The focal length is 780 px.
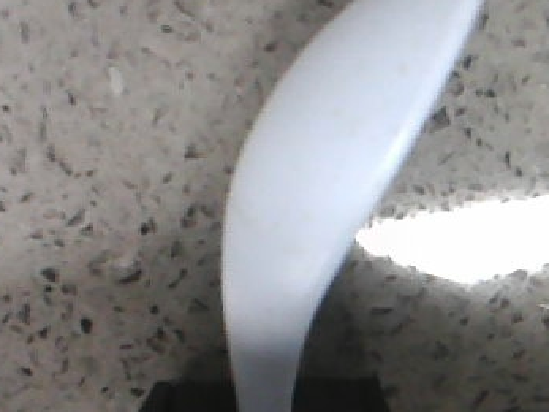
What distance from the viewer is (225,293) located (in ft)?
0.338

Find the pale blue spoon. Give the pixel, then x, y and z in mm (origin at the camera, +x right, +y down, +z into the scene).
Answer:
(323, 179), at (6, -3, 90)

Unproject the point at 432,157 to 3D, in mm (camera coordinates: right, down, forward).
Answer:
(26, -8, 127)

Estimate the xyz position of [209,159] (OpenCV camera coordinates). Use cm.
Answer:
(-1.0, -0.7, 12.6)

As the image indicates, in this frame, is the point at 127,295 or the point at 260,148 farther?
the point at 127,295

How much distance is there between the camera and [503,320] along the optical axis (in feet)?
0.429

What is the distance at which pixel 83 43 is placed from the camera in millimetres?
123

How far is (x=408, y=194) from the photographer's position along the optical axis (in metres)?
0.128

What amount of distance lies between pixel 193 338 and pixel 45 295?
26 mm

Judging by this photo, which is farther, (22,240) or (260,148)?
(22,240)

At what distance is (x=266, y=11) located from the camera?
122mm

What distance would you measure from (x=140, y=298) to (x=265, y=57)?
0.146 ft

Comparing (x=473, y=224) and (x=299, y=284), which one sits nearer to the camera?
(x=299, y=284)

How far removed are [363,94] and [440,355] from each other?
0.060 m

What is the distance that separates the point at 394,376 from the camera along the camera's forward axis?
0.133m

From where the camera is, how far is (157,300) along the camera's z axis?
0.130m

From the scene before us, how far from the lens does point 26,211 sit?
0.128 metres
